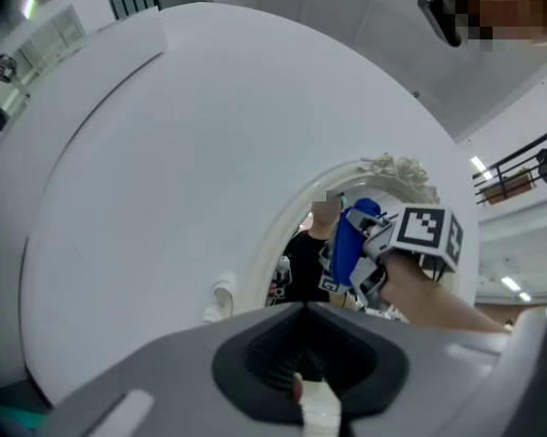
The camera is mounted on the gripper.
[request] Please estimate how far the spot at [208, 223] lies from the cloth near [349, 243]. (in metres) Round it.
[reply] 0.27 m.
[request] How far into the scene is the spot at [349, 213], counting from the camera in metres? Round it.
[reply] 0.29 m.
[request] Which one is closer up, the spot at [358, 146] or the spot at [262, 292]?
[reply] The spot at [262, 292].
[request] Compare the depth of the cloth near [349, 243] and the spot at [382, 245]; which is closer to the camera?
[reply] The spot at [382, 245].
